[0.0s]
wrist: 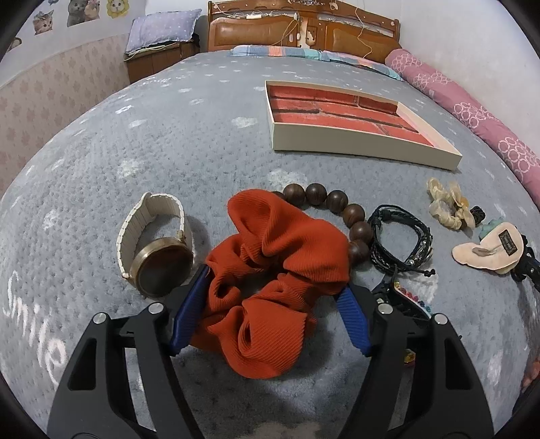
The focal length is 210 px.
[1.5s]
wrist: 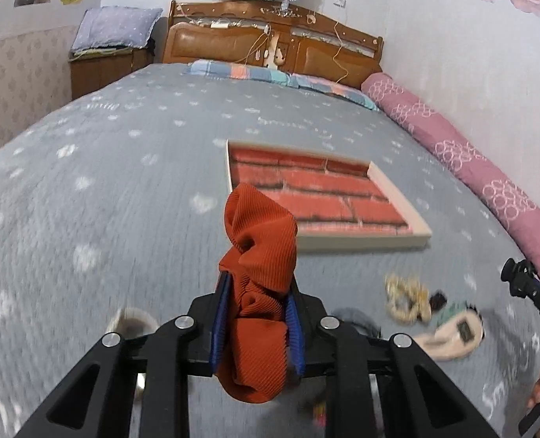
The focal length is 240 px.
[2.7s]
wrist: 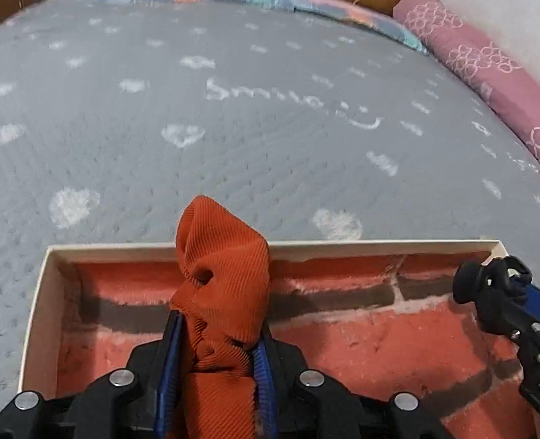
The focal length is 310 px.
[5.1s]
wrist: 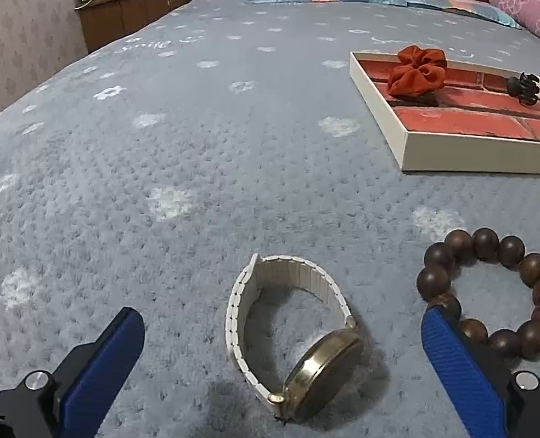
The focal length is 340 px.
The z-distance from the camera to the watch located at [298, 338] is sixteen centimetres.
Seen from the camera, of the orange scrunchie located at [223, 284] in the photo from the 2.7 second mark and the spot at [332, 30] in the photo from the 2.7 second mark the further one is the spot at [332, 30] in the photo from the 2.7 second mark.
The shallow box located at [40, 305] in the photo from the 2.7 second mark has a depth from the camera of eleven centimetres.
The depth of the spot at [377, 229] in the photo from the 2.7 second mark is twenty-four centimetres.
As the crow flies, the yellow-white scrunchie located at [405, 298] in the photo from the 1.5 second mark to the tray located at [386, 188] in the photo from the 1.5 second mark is twenty-eight centimetres.
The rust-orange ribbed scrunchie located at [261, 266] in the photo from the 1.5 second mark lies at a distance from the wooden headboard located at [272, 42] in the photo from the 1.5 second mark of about one hundred ninety-five centimetres.
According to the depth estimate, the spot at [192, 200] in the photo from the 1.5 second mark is thirty-three centimetres from the camera.
